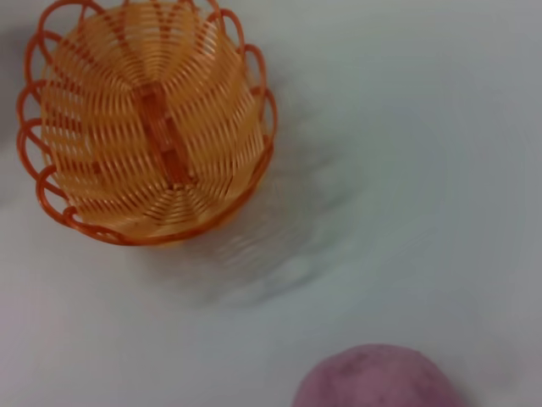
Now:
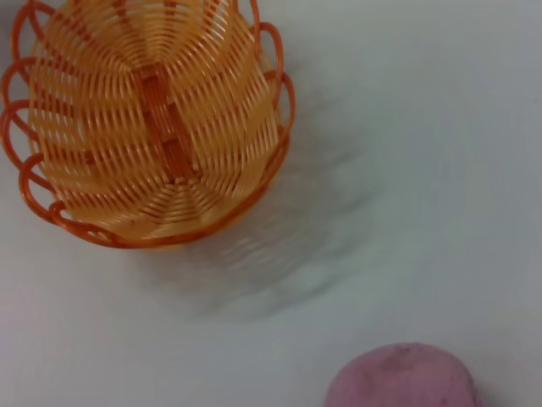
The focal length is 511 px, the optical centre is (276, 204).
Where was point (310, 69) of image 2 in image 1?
[293, 83]
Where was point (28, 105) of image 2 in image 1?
[41, 123]
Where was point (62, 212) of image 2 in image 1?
[74, 216]
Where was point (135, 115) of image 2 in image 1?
[136, 129]
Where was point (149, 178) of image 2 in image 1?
[150, 185]
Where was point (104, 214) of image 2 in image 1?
[111, 218]
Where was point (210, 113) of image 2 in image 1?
[203, 125]
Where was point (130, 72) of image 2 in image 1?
[131, 90]
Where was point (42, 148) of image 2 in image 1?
[55, 160]
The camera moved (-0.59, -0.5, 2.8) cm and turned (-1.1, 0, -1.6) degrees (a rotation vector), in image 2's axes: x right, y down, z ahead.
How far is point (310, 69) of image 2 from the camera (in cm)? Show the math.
Match in image 1: (293, 83)
Lens distortion: small
Without the rotation = (293, 83) rotated by (1.1, 0, 1.6) degrees = (297, 73)
Shift in x = 297 - 310 = -13 px
Pixels from centre = 297 - 276 = 21 px
Depth = (focal length * move right - pixels from centre * move ahead) / shift = (511 * (-0.59) - 21 * 2.8) / (-13) = (-301.49 - 58.8) / (-13) = -360.29 / (-13) = 27.7 cm
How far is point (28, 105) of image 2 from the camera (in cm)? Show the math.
Match in image 1: (41, 123)
Lens distortion: small
Without the rotation = (41, 123) rotated by (1.1, 0, 1.6) degrees = (43, 106)
Shift in x = 43 - 28 = 15 px
Pixels from centre = 43 - 276 = -233 px
Depth = (focal length * move right - pixels from centre * move ahead) / shift = (511 * (-0.59) - (-233) * 2.8) / 15 = (-301.49 - (-652.4)) / 15 = 350.91 / 15 = 23.4 cm
